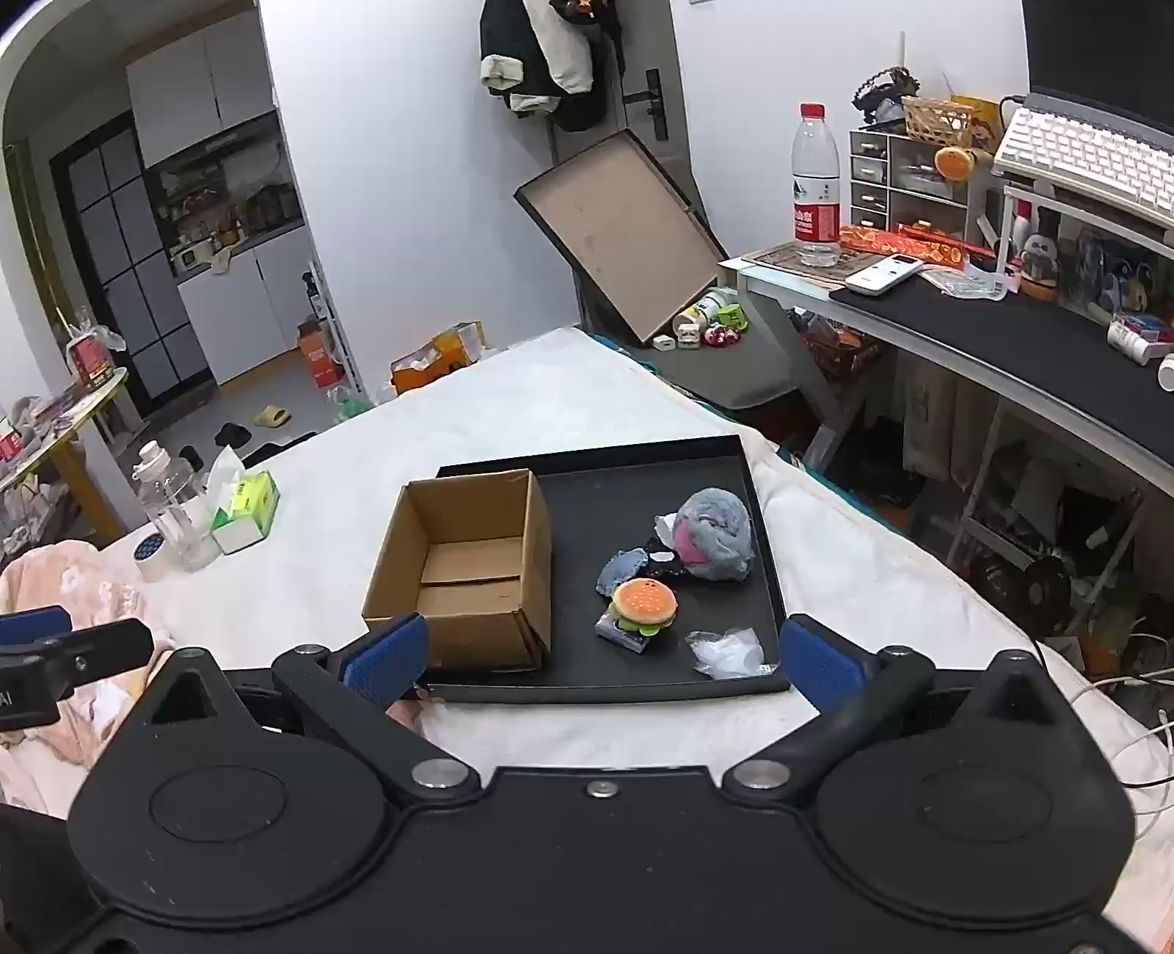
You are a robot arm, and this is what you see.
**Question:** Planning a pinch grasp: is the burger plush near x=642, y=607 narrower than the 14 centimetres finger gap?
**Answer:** yes

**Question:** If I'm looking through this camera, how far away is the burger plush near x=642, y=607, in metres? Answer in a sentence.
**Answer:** The z-distance from the camera to the burger plush near x=642, y=607 is 0.485 metres.

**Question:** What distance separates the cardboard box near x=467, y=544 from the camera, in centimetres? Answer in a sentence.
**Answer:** Along the camera's viewing axis, the cardboard box near x=467, y=544 is 63.3 centimetres out.

